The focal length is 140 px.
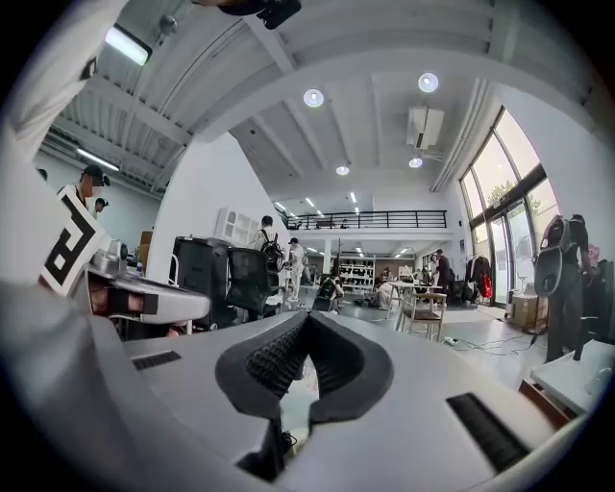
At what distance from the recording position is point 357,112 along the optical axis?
3.213 m

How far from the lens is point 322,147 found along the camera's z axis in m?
4.735

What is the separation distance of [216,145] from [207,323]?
3202 mm

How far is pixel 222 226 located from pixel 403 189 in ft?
20.148

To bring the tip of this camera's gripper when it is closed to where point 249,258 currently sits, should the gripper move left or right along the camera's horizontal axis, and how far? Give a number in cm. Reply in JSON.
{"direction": "left", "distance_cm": 56.0}

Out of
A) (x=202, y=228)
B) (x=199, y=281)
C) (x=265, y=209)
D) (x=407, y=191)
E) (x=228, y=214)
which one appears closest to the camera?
(x=199, y=281)

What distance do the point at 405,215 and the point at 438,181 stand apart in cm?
176.2

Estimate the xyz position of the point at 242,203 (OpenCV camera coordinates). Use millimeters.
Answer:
(-1595, -884, 3266)

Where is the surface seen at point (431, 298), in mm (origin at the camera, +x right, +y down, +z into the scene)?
(1243, 592, 1154)

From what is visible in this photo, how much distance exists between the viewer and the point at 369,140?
13.350 ft

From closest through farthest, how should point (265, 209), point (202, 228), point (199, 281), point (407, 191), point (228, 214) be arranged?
point (199, 281) < point (202, 228) < point (228, 214) < point (265, 209) < point (407, 191)

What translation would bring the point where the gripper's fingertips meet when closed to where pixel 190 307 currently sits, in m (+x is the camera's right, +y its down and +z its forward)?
(-0.107, 0.013, 0.004)

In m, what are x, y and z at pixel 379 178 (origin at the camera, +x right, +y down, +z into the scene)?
(2.768, -2.440, 5.178)

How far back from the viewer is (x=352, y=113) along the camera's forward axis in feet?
10.766

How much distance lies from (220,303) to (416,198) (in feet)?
21.323

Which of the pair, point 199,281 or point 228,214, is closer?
point 199,281

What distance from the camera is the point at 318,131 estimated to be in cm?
407.8

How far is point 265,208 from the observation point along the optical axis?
4.105 metres

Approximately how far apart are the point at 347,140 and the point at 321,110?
136.2 centimetres

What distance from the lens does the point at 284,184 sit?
6317 millimetres

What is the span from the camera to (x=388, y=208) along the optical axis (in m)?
5.130

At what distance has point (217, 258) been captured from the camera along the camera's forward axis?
1422 mm

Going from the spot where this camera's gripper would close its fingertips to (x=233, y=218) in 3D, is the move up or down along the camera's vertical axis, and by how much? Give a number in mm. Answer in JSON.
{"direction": "up", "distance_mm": 513}

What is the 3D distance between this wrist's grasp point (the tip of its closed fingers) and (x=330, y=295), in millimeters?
2632

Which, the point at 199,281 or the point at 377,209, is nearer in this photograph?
the point at 199,281

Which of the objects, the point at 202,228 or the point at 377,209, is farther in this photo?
the point at 377,209

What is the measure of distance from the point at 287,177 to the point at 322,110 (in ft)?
10.663
